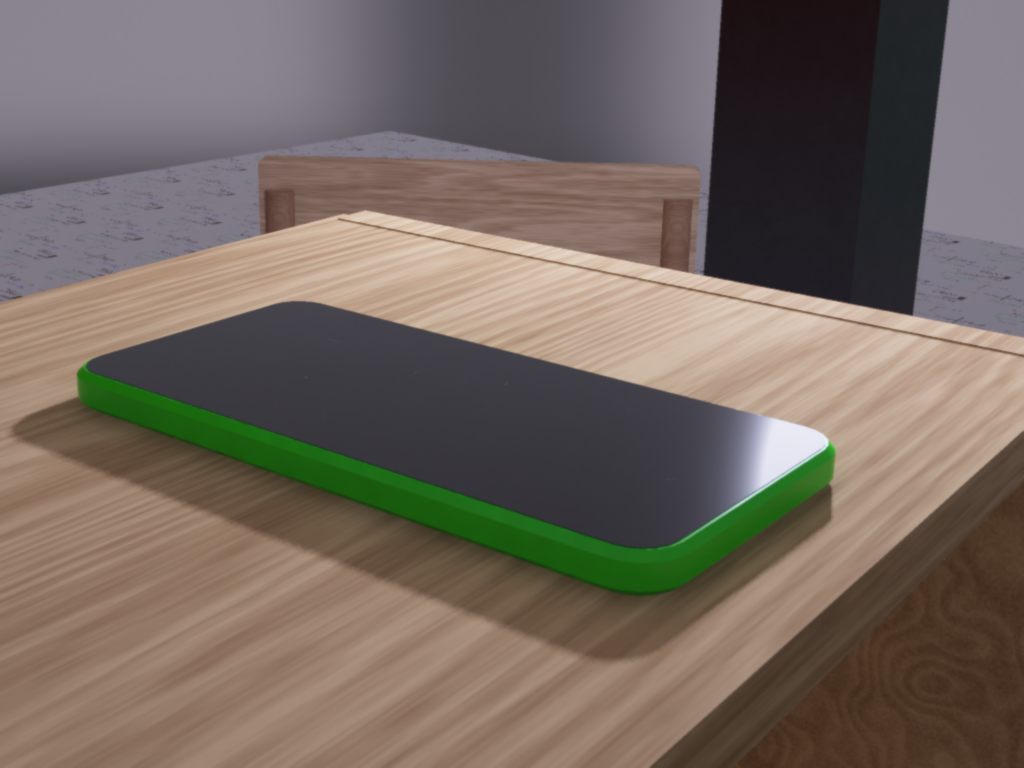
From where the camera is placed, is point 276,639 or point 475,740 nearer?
point 475,740

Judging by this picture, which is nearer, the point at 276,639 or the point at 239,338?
the point at 276,639

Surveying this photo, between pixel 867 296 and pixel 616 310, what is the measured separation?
122.08 inches

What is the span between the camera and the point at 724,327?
1.228ft

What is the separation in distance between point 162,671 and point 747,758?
26.2 cm

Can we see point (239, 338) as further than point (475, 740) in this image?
Yes

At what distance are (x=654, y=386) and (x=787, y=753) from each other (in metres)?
0.150

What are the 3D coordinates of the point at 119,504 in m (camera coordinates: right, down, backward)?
(-0.070, 0.021, -0.266)

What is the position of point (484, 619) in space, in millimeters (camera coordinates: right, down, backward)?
(-4, 36, -229)

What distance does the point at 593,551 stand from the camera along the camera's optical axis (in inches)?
9.31

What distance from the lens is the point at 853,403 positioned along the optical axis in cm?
32.4

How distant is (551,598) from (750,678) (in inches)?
1.42

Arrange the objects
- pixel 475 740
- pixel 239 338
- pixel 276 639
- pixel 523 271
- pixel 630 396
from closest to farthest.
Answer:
pixel 475 740
pixel 276 639
pixel 630 396
pixel 239 338
pixel 523 271

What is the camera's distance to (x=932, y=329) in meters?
0.375

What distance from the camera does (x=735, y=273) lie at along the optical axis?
3.507 metres

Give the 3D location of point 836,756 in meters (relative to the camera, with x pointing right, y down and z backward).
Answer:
(0.091, 0.104, -0.418)

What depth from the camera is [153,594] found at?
234mm

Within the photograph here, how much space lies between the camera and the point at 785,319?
382 mm

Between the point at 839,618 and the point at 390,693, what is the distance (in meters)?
0.077

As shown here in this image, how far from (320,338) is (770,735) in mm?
188

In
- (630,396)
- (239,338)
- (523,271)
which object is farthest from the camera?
(523,271)

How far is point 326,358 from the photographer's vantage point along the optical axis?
12.55 inches

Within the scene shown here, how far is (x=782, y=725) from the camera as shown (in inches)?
16.78
